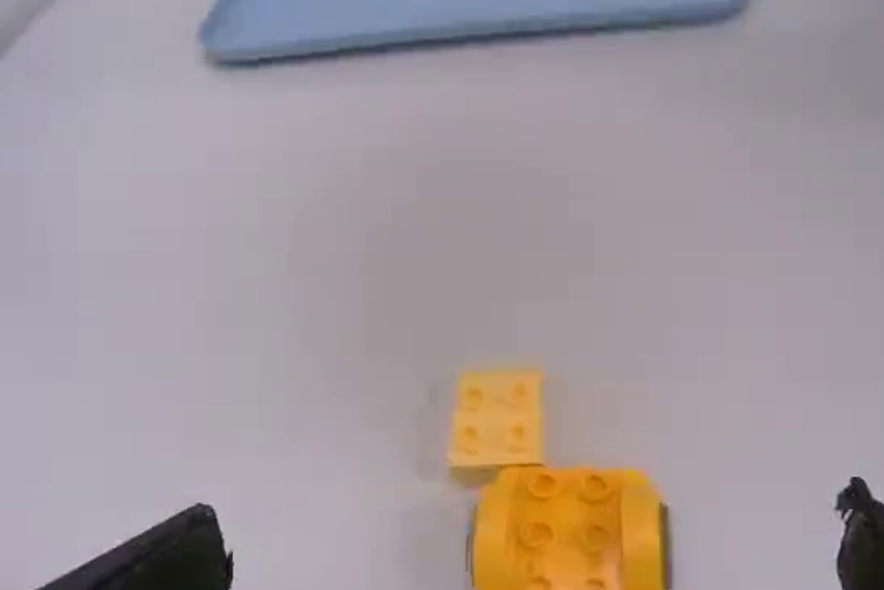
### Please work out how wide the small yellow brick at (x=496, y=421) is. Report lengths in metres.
0.033

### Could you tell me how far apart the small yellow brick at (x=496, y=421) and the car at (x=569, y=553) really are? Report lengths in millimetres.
54

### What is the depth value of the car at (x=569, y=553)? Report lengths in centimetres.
19.2

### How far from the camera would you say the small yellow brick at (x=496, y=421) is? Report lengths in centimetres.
22.7

